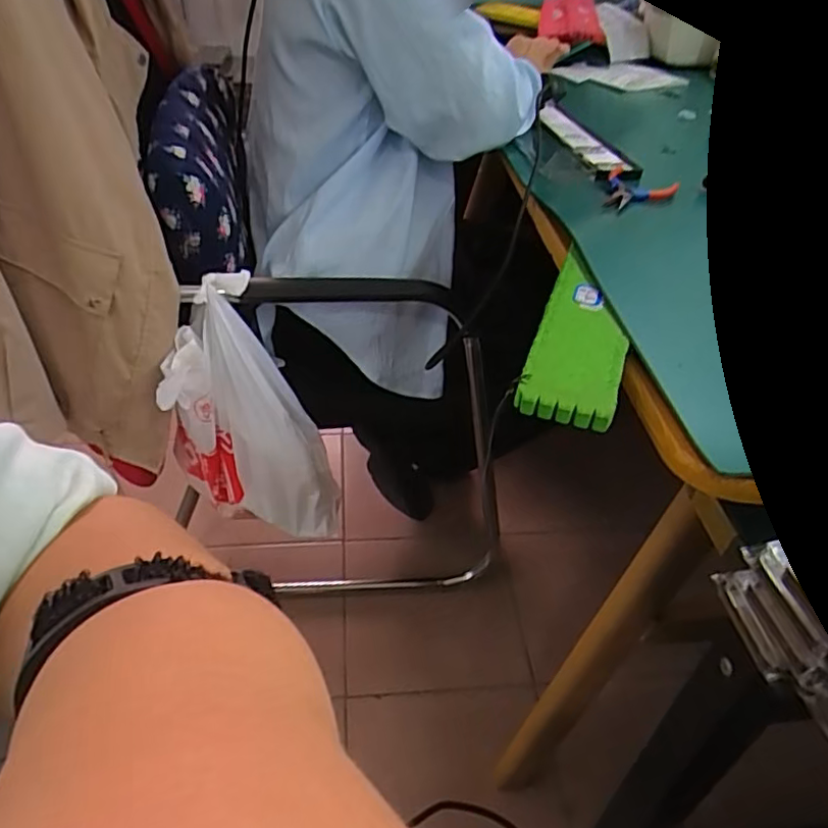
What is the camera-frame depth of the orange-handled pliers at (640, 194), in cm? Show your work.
Edge pixels: (605, 182), (676, 193)
Physical size parallel to the image plane ≈ 7.4 cm
Size in the image = √((676 − 605)² + (193 − 182)²) = 72 px
Focal length ≈ 630 px
Depth = focal length × physical size ÷ size in the image = 630 × 7.4 ÷ 72 = 64.8 cm
